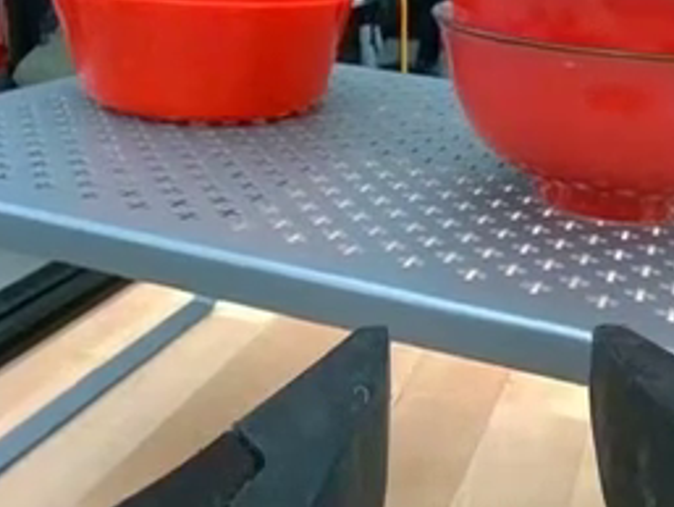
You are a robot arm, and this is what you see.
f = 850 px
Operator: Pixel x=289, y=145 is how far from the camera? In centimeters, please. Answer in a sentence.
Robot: Pixel x=289, y=145 sits about 30.8 cm away.
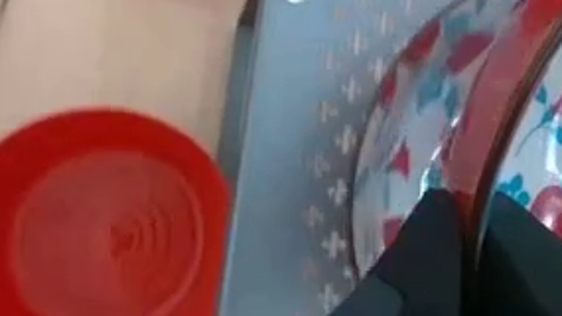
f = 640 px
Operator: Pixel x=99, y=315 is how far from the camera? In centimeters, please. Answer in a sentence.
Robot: Pixel x=99, y=315 sits about 33.2 cm away.
